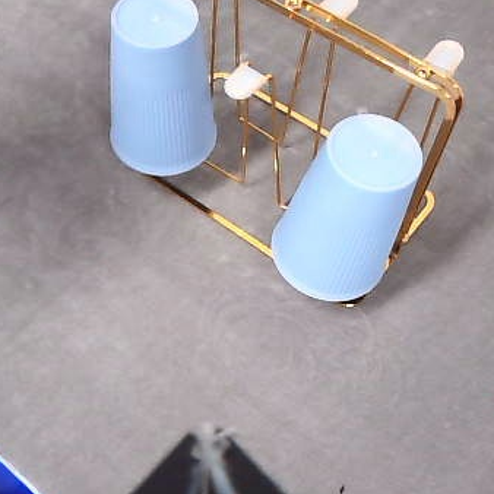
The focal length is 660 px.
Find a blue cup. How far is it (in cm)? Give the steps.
Position in the image: (164, 133)
Endpoints: (111, 81), (208, 81)
Size in the image = 208 - 111 = 97 px
Actual size: about 6.3 cm
Depth = focal length * actual size / size in the image = 660 * 6.3 / 97 = 42.9 cm
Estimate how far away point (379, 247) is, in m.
0.41
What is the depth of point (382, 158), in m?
0.37
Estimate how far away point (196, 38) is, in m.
0.41
